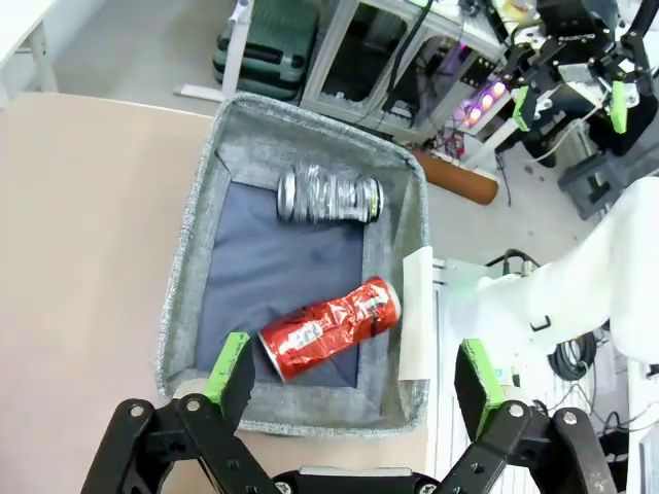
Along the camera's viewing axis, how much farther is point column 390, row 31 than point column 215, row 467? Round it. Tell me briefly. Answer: Around 145 cm, I think.
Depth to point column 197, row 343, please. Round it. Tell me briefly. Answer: Somewhere near 32 cm.
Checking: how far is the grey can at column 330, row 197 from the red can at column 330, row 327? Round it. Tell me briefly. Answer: Around 16 cm.
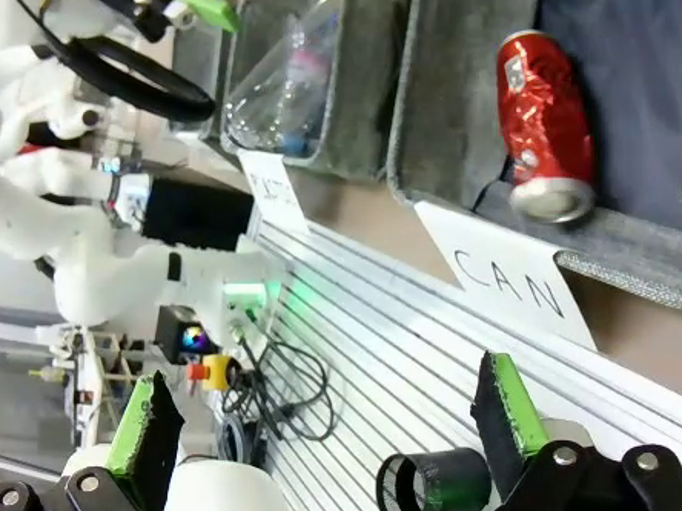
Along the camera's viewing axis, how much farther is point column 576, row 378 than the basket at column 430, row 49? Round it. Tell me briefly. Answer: Around 7 cm, I think.
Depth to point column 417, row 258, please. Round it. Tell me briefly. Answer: Somewhere near 51 cm.
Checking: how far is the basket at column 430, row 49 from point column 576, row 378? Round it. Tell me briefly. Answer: Around 32 cm.
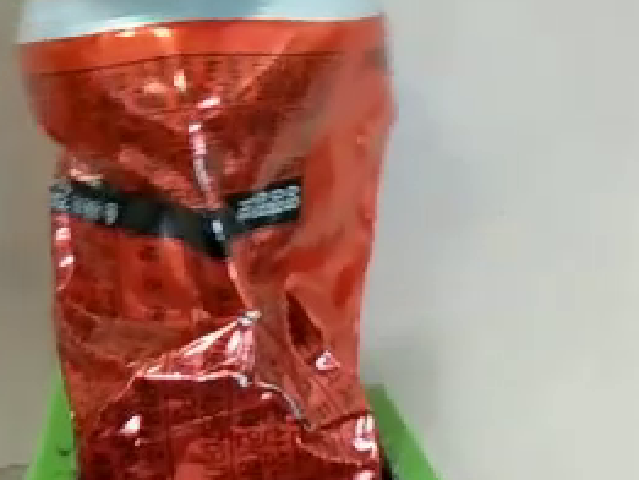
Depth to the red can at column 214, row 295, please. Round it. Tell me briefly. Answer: Somewhere near 11 cm.
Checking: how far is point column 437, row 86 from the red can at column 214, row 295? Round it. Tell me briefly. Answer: Around 7 cm.
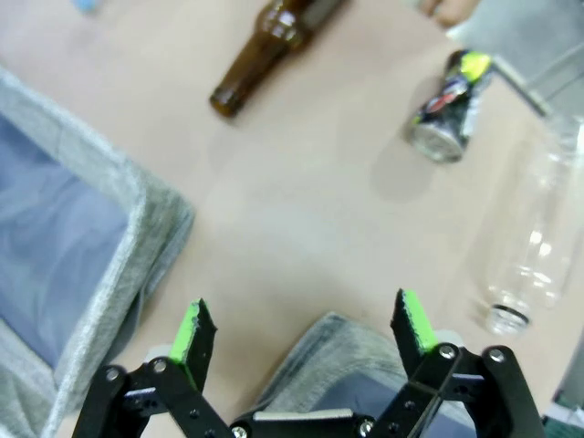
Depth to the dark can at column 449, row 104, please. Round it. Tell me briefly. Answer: Somewhere near 24 cm.
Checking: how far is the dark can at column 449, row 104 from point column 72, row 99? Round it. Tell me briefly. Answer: Around 34 cm.
